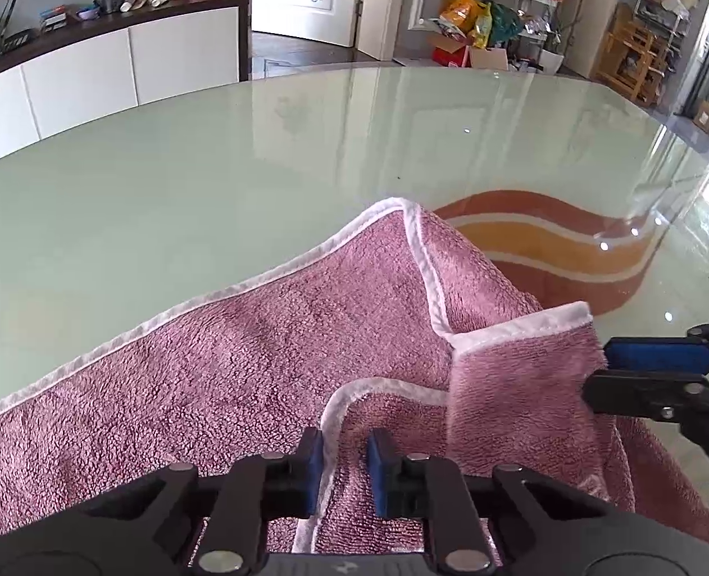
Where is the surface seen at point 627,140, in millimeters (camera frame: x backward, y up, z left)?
(-494, 227, -391)

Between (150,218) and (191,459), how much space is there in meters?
0.163

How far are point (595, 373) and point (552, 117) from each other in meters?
0.436

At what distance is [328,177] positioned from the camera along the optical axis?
0.291m

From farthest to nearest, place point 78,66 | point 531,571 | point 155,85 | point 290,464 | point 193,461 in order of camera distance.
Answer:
point 155,85
point 78,66
point 193,461
point 290,464
point 531,571

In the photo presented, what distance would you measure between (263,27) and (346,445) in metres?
2.741

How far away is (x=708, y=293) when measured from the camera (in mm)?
279

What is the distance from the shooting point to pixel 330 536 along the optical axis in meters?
0.132

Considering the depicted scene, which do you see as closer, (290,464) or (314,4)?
(290,464)

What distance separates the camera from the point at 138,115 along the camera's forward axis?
0.348 meters

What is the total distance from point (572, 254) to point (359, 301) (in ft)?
0.552

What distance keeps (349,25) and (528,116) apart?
6.564 ft

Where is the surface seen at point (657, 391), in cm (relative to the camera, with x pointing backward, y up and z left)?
(-12.4, -3.4, -11.2)

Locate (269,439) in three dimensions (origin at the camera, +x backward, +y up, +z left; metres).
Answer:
(-0.155, -0.058, 0.033)

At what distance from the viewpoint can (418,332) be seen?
0.638 ft

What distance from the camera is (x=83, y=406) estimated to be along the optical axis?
0.498ft

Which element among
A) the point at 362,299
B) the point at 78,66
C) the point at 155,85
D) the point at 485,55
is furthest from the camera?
the point at 485,55

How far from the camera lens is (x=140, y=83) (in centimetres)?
115.3

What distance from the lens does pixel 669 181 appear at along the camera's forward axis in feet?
1.416

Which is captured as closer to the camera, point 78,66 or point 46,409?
point 46,409

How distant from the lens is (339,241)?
0.236 metres

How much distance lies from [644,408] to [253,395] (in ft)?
0.513

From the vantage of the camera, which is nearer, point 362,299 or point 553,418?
point 553,418
